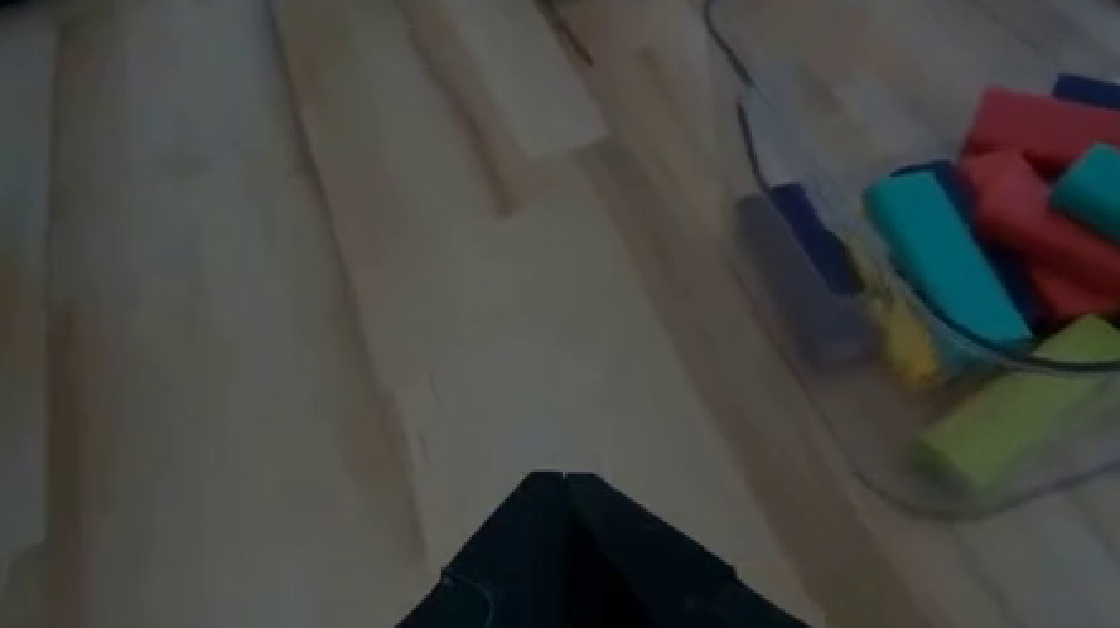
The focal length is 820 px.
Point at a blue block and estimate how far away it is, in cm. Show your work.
Pixel: (921, 225)
Edges: (913, 286), (978, 247)
Apparent span = sqrt((978 - 913)**2 + (286 - 247)**2) = 76 px
Actual span ~ 2.6 cm
Depth = focal length * actual span / apparent span = 820 * 2.6 / 76 = 28.1 cm
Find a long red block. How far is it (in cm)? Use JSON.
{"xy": [1017, 220], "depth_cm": 27.7}
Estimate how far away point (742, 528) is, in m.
0.268
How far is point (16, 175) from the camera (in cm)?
43.9
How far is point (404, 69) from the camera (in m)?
0.431
